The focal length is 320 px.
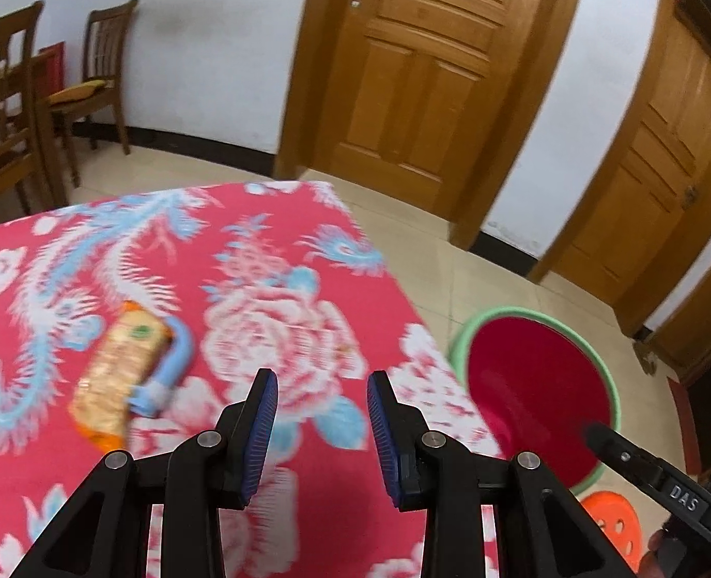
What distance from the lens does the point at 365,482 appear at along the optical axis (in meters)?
0.171

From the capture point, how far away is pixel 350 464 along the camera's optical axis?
17.6 cm

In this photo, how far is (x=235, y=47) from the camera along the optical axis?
3.352 feet

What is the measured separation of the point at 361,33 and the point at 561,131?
3.041ft

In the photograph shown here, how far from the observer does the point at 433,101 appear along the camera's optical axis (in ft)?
4.007

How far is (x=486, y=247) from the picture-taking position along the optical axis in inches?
55.21

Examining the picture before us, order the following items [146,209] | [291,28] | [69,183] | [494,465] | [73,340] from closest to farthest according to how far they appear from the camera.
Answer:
[494,465]
[73,340]
[146,209]
[291,28]
[69,183]

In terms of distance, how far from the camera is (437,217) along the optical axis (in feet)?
5.222

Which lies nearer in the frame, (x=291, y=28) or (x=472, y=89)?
(x=291, y=28)

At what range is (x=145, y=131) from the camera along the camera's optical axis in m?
1.345

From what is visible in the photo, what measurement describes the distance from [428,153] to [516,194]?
461mm

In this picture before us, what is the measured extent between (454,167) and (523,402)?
1.242m

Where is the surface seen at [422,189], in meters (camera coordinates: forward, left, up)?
(1.515, -0.341, 0.490)

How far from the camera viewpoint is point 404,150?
55.62 inches

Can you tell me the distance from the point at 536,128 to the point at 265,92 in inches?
44.52

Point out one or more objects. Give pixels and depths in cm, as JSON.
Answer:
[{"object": "orange-yellow snack wrapper", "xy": [118, 372], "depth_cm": 14.8}, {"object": "light blue tube", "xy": [168, 367], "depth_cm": 16.8}]

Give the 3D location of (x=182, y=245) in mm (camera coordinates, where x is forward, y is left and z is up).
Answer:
(262, 159, 41)

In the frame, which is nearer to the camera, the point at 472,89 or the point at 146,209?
the point at 146,209
